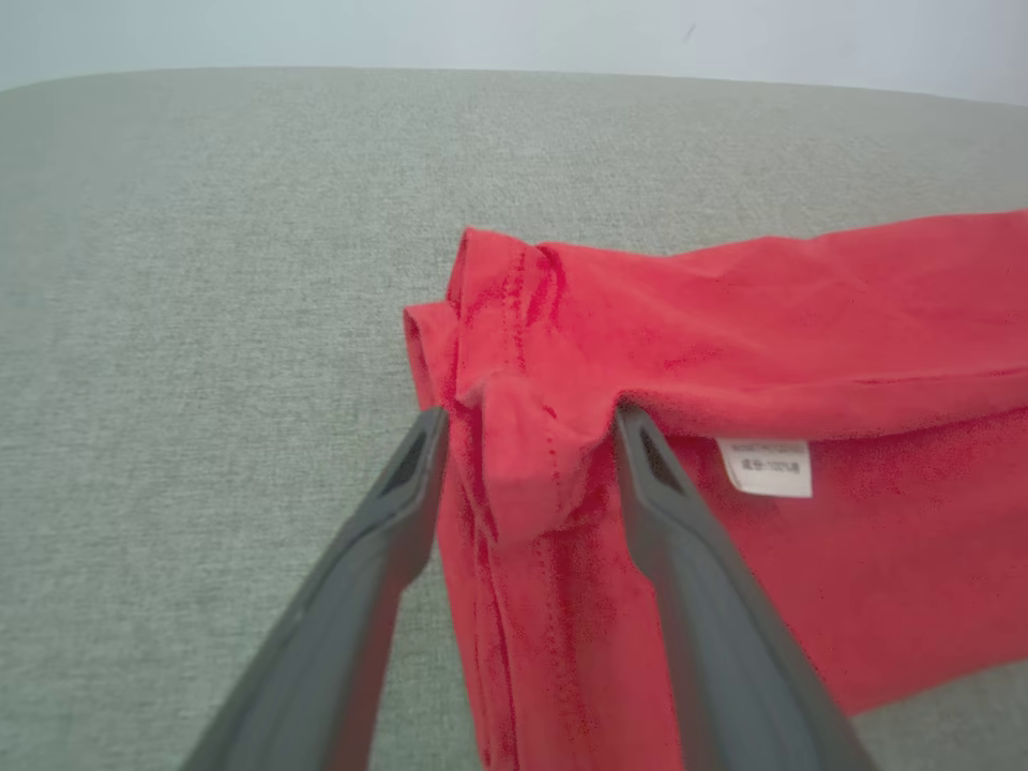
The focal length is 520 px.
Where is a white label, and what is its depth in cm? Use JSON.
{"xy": [765, 462], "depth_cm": 14.3}
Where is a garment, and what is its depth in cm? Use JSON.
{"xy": [965, 547], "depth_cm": 14.6}
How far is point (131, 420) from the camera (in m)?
0.147
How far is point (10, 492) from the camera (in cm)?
13.2
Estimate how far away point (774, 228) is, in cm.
22.1
